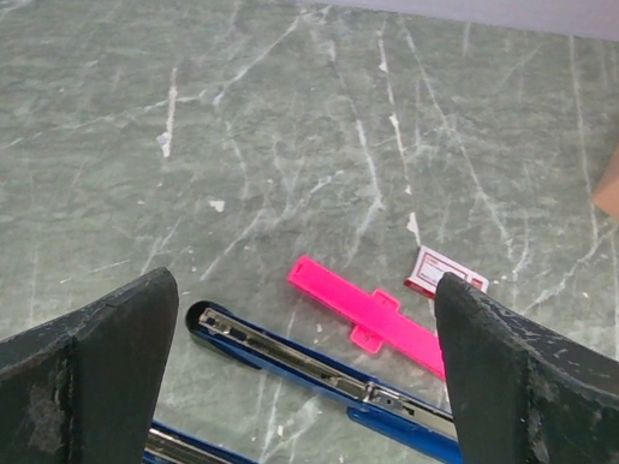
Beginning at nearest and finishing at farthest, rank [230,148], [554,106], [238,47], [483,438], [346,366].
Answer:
[483,438] < [346,366] < [230,148] < [238,47] < [554,106]

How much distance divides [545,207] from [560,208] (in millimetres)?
18

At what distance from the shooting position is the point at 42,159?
1.434 feet

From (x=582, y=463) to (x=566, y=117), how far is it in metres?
0.61

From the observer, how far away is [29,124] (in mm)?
449

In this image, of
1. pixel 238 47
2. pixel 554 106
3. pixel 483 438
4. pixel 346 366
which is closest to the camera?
pixel 483 438

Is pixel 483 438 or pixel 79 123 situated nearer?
pixel 483 438

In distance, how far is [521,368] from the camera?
84mm

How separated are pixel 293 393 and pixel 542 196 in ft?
1.07

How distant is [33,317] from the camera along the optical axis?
1.250ft

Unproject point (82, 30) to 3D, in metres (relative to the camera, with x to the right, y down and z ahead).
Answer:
(-0.221, -0.197, 0.505)

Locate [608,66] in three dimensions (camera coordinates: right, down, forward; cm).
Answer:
(38.7, -21.3, 64.7)

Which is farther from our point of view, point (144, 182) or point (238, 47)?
point (238, 47)

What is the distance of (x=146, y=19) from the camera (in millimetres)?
527

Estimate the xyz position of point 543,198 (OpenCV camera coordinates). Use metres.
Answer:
(0.242, -0.034, 0.526)

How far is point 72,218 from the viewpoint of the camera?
420 millimetres

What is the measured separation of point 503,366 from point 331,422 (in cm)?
32.1

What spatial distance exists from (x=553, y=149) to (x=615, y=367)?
0.54 m

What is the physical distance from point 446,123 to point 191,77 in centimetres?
26.6

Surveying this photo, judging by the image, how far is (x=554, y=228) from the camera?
0.51 metres

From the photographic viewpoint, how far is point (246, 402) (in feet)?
1.26

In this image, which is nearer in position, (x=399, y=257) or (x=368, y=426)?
(x=368, y=426)

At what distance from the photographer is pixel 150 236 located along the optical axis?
426 mm
